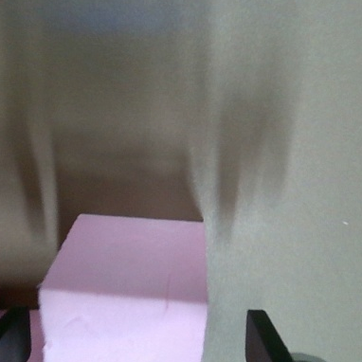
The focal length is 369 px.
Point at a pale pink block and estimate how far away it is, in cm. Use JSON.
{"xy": [123, 323], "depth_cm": 13.1}
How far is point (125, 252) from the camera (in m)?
0.152
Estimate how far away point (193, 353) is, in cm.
13.5
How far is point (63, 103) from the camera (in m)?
0.161
